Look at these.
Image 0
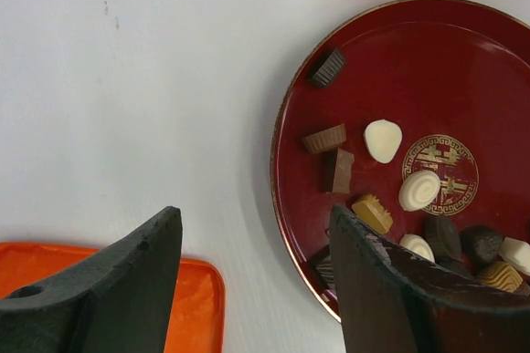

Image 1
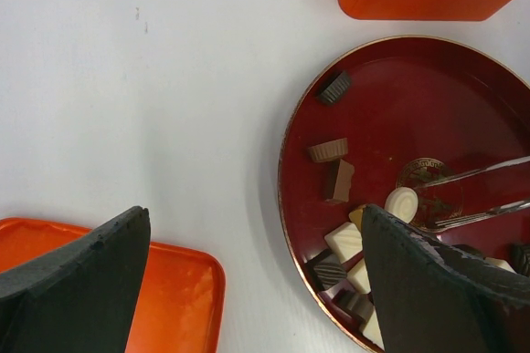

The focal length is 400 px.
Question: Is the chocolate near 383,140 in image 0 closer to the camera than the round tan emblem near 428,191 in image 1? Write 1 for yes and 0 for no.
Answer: 1

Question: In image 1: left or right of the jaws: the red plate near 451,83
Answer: right

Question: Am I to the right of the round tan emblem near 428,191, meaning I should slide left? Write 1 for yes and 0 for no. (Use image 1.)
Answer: 0

